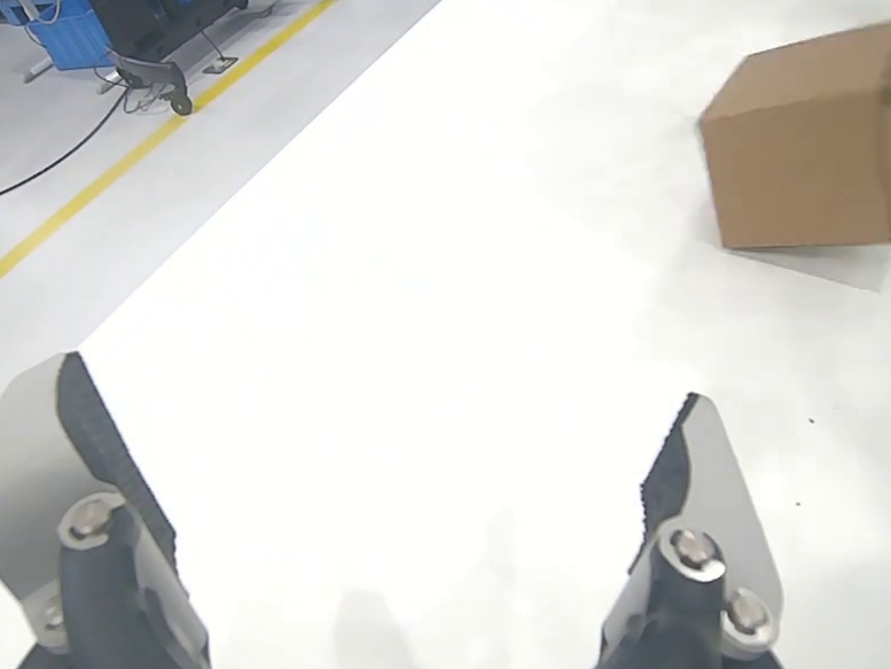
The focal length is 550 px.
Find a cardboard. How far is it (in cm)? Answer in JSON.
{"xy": [814, 148], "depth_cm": 25.4}
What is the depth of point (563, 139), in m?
0.41
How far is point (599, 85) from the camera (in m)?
0.45
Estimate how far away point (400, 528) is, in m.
0.26
